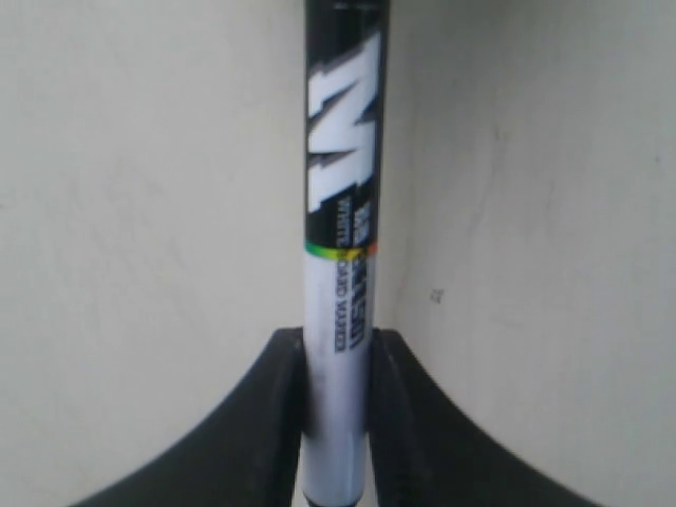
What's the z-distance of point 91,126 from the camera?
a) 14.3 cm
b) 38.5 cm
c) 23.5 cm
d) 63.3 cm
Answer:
a)
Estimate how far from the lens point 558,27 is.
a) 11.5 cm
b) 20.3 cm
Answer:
a)
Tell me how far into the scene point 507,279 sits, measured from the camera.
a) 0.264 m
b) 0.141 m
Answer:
b)
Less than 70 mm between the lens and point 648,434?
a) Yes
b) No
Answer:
b)
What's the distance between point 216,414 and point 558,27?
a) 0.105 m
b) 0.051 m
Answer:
a)
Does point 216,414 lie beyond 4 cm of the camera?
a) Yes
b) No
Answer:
a)
